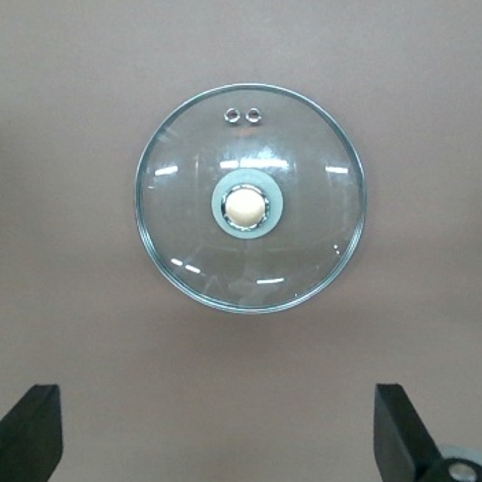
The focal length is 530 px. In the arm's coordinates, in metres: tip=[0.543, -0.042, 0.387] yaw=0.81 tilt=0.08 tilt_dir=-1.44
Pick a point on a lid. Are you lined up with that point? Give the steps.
Lid: pixel (250, 179)
Going straight down, the gripper lands at: (259, 207)
Offset right in the image ≈ -0.010 m
Offset up in the image ≈ 0.024 m
Image right, in the arm's axes = (cos(yaw), sin(yaw)) = (cos(0.81), sin(0.81)) = (0.689, 0.724)
Image up, in the arm's axes = (-sin(yaw), cos(yaw)) = (-0.724, 0.689)
Move = offset right × image right + offset up × image up = -0.010 × (0.689, 0.724) + 0.024 × (-0.724, 0.689) = (-0.024, 0.009) m
Target = tip + move = (0.543, -0.042) + (-0.024, 0.009) = (0.519, -0.033) m
Distance to move = √((-0.024)² + 0.009²) = 0.026 m
Lined up (within 0.02 m)? 0.026 ≥ 0.02, so no
